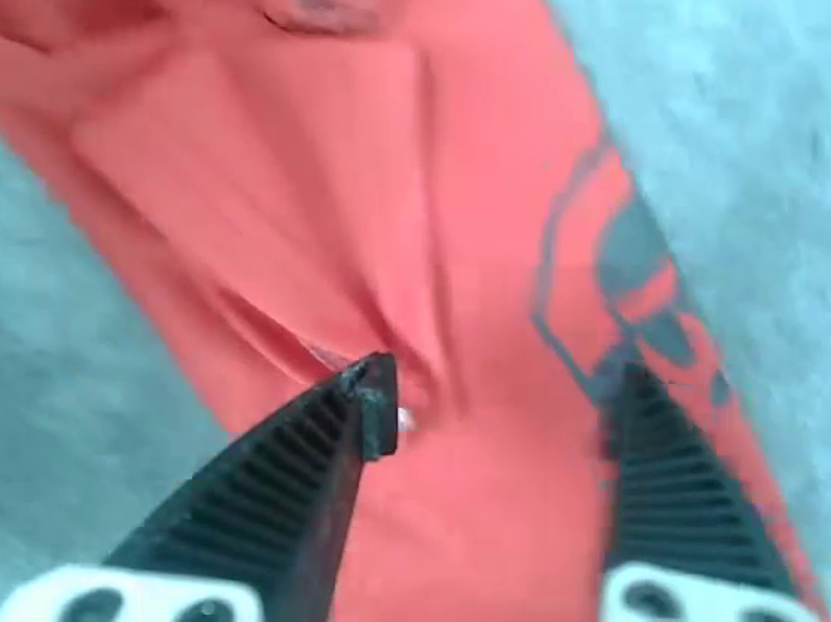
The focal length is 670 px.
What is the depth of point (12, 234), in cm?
17.1
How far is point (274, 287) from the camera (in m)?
0.180
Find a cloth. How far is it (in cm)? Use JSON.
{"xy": [316, 127], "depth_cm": 16.9}
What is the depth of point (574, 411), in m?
0.199
